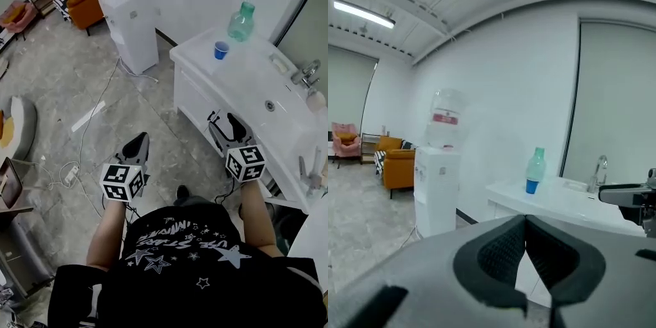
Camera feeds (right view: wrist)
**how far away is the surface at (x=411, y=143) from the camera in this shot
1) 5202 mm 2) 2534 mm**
2

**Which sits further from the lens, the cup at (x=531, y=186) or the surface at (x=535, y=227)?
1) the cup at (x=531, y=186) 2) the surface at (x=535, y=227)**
1

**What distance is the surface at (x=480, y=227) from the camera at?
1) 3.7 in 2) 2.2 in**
1

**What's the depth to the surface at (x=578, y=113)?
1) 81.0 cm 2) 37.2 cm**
1

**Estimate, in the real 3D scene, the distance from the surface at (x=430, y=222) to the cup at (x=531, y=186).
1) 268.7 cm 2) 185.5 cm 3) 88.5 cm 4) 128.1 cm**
3

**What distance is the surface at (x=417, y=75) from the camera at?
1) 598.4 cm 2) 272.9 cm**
2

